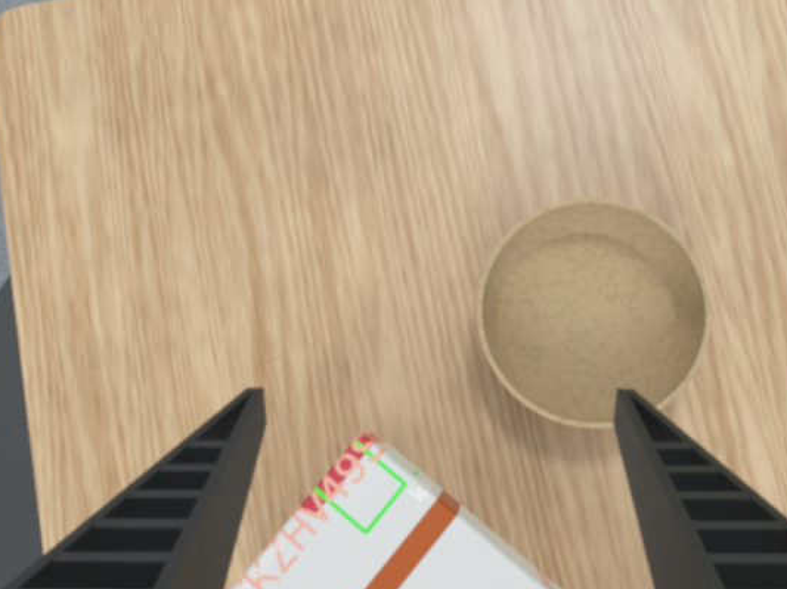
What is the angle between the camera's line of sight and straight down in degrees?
10
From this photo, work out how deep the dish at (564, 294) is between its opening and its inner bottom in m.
0.019
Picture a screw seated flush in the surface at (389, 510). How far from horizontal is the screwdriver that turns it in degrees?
90
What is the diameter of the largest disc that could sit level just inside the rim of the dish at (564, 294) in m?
0.072
